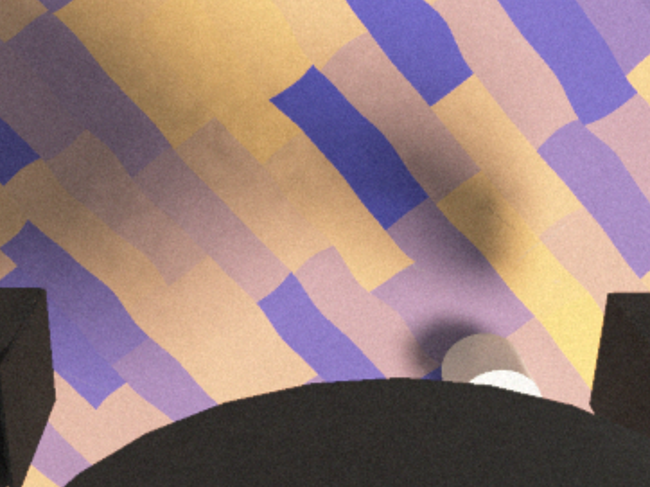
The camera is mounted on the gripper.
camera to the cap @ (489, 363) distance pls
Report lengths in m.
0.160 m.
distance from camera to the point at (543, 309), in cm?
16.9 cm.
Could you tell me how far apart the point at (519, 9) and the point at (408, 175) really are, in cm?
3.4 cm.
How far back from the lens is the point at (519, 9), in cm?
14.7 cm.
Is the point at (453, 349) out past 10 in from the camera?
No.
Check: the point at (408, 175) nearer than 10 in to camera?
Yes.
